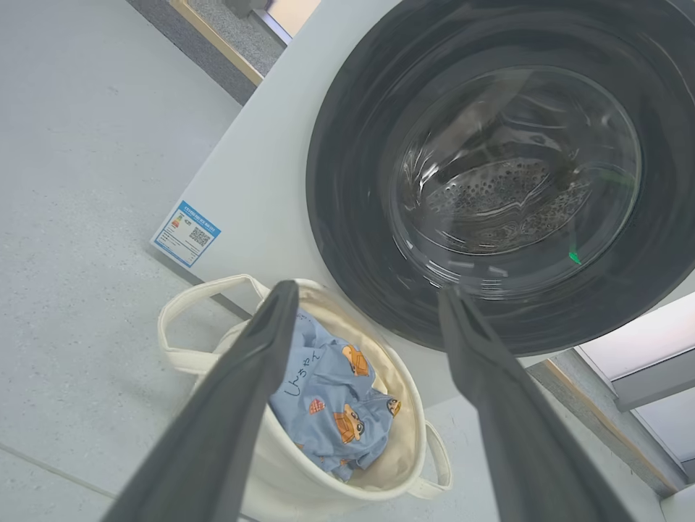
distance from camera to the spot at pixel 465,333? The photo places the spot at pixel 465,333 at a depth of 3.3 inches.
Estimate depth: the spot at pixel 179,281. The photo places the spot at pixel 179,281 at a depth of 24.9 inches.
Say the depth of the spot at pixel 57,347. The range from the camera to the spot at pixel 57,347 is 18.4 inches.
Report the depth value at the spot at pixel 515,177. The distance between the lens and the spot at pixel 515,177 is 17.8 inches.
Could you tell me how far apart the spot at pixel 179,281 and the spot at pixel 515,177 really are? In the real scene, the spot at pixel 179,281 and the spot at pixel 515,177 are separated by 21.7 inches, point to point.
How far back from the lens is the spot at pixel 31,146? The spot at pixel 31,146 sits 23.3 inches from the camera.
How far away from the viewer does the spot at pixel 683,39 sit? The distance between the lens and the spot at pixel 683,39 is 10.9 inches.
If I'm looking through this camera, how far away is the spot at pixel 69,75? The z-distance from the camera to the spot at pixel 69,75 is 28.6 inches.
